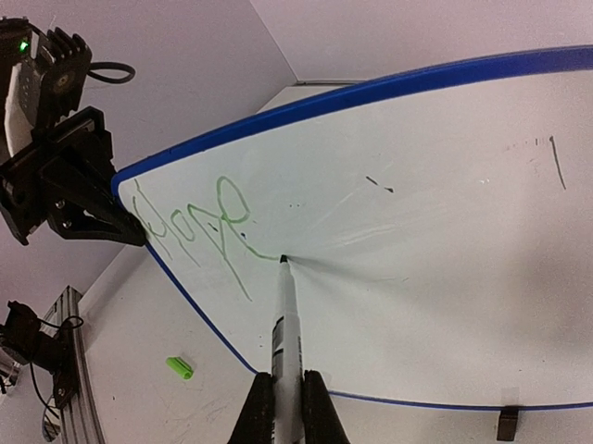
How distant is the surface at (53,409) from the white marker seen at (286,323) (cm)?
Approx. 57.0 centimeters
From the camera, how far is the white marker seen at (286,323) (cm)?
Approx. 10.8 centimeters
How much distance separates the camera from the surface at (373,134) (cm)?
Approx. 9.0 centimeters
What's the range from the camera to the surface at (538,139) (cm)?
Approx. 6.8 centimeters
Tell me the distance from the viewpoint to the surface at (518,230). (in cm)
Approx. 8.8 centimeters
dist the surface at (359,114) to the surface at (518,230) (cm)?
Approx. 6.5 centimeters
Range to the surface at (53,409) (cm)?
Approx. 38.2 centimeters
